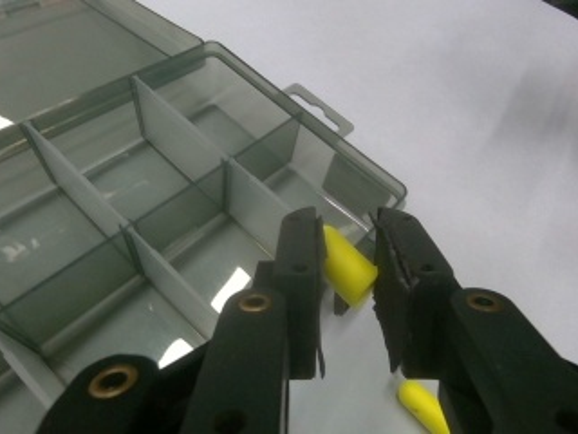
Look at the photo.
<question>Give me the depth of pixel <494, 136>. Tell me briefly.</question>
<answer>About 10.6 in from the camera.</answer>
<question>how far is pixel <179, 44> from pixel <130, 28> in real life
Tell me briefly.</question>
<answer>I'd say 1.6 in.</answer>
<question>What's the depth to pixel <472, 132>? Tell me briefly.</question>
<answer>Maybe 10.5 in.</answer>
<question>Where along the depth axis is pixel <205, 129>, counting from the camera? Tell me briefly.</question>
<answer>It's roughly 8.9 in from the lens.</answer>
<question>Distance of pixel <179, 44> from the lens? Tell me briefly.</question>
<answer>9.8 in or so.</answer>
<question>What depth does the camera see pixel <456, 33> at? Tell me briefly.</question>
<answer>Depth: 13.1 in.</answer>
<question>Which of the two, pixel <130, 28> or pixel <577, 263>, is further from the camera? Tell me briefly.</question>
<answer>Pixel <130, 28> is deeper.</answer>
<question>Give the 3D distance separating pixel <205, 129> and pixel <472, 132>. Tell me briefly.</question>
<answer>Looks like 7.1 in.</answer>
